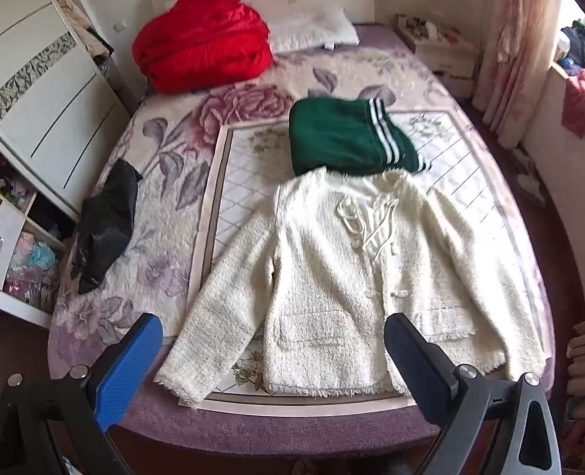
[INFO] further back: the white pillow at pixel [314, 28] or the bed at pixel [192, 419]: the white pillow
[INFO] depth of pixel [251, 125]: 87 cm
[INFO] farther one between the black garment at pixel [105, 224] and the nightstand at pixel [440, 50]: the nightstand
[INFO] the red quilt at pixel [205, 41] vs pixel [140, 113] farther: pixel [140, 113]
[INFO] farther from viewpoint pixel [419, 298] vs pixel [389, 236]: pixel [389, 236]
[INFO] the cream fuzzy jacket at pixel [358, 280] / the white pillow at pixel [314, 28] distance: 137 cm
